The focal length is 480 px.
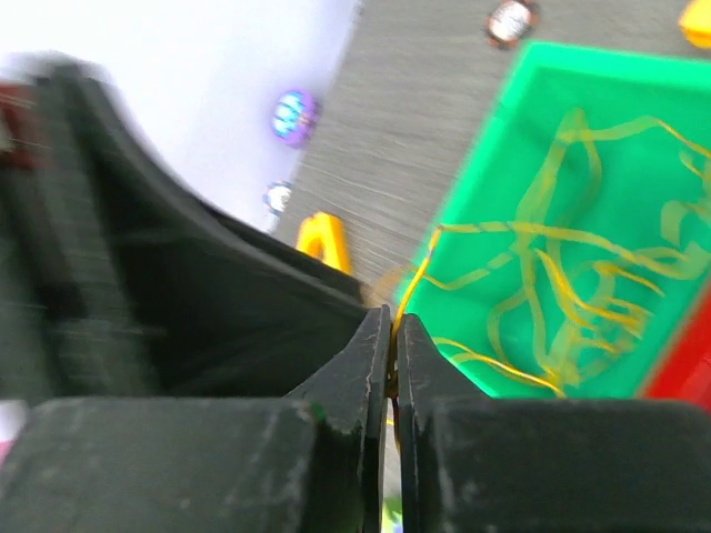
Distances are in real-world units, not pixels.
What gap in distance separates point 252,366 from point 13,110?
0.260ft

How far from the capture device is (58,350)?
0.369ft

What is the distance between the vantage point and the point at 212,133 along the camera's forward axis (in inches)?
20.93

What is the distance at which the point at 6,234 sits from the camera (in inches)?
4.10

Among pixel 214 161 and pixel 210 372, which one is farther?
pixel 214 161

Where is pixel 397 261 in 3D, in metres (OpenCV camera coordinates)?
(0.033, -0.004, 0.370)

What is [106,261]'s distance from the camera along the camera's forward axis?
0.106 meters

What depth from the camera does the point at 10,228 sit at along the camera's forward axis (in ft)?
0.343

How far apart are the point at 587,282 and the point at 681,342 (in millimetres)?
105

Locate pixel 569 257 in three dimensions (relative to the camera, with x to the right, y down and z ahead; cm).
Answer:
(12.1, -0.5, 26.0)

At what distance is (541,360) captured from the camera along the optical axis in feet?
0.849

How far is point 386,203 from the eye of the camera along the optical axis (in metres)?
0.395

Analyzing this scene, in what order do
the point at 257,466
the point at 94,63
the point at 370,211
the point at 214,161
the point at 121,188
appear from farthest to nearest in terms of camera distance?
the point at 214,161, the point at 94,63, the point at 370,211, the point at 121,188, the point at 257,466

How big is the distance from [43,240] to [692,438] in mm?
118

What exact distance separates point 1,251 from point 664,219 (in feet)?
0.841

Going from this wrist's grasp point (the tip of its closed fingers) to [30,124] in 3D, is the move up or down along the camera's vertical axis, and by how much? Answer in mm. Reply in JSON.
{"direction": "up", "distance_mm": 45}

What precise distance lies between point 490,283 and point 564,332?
1.90 inches

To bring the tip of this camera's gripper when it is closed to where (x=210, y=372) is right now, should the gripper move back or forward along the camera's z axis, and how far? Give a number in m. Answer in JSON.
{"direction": "back", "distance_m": 0.019}

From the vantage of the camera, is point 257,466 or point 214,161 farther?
point 214,161

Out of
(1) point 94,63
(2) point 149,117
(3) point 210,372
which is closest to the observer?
(3) point 210,372

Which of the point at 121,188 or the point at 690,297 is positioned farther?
the point at 690,297

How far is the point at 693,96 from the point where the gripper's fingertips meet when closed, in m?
0.141

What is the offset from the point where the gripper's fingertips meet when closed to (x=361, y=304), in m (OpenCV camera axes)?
(-0.010, -0.005, 0.002)

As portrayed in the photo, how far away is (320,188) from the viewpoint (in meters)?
0.475

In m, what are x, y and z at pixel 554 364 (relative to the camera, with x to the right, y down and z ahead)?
(0.109, 0.054, 0.252)

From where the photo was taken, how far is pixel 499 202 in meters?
0.237
